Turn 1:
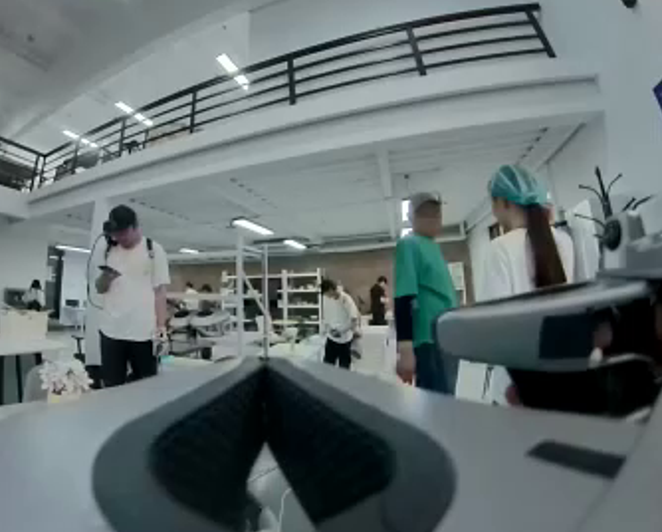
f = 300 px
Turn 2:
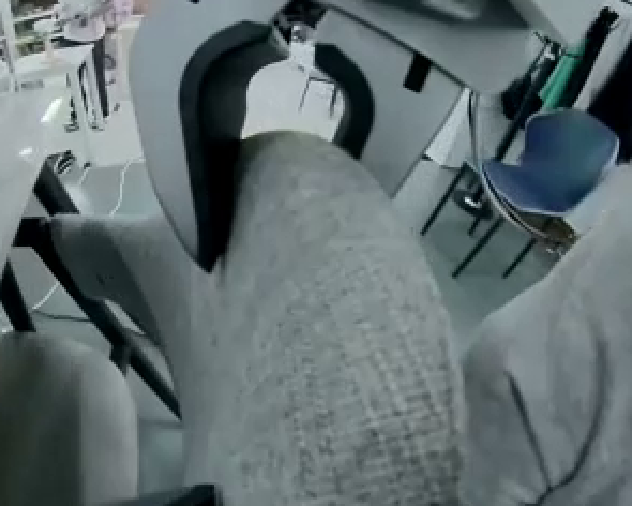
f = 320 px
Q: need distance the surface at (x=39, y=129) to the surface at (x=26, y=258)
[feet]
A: The surface at (x=39, y=129) and the surface at (x=26, y=258) are 3.8 feet apart.
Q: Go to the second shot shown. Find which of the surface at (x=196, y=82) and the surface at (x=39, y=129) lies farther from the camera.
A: Between the surface at (x=39, y=129) and the surface at (x=196, y=82), the one that lies farther from the camera is the surface at (x=39, y=129).
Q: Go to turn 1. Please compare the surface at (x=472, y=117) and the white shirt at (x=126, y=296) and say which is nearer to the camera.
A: Comparing the surface at (x=472, y=117) with the white shirt at (x=126, y=296), the nearer to the camera is the white shirt at (x=126, y=296).
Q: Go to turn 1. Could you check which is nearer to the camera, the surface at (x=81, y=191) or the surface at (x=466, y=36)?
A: The surface at (x=81, y=191) and the surface at (x=466, y=36) differ in depth, and the closer of them is the surface at (x=466, y=36).
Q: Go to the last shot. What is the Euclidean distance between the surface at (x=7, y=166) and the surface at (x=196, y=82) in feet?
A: As the crow flies, the surface at (x=7, y=166) to the surface at (x=196, y=82) is 0.7 feet.
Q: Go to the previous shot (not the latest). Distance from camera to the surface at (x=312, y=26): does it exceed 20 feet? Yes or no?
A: no
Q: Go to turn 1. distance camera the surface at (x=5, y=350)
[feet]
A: The distance from the camera to the surface at (x=5, y=350) is 4.1 feet.
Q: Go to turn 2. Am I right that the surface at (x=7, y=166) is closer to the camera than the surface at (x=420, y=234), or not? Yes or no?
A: yes
